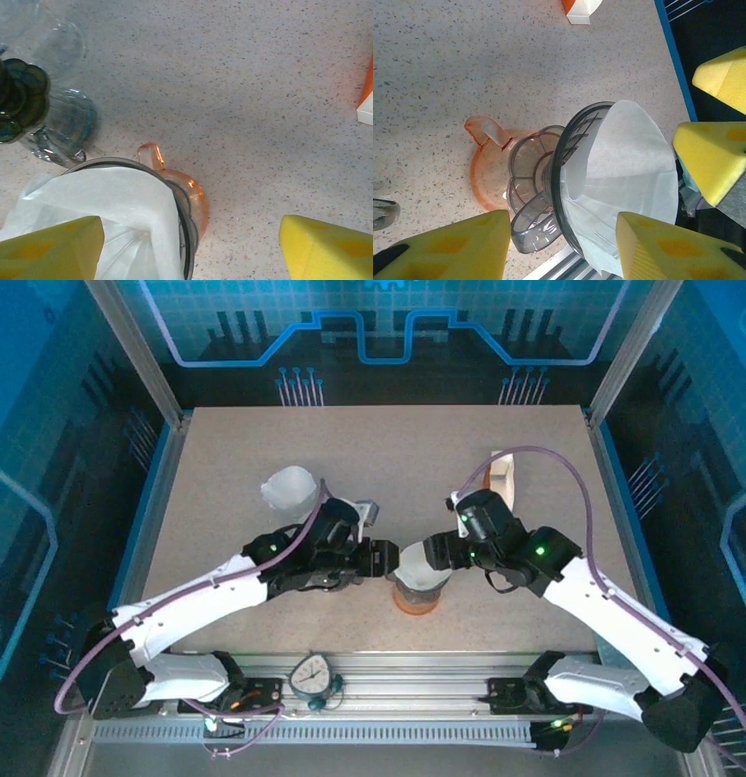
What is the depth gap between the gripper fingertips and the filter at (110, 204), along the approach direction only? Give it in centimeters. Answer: 3.4 centimetres.
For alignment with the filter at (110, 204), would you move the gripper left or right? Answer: Left.
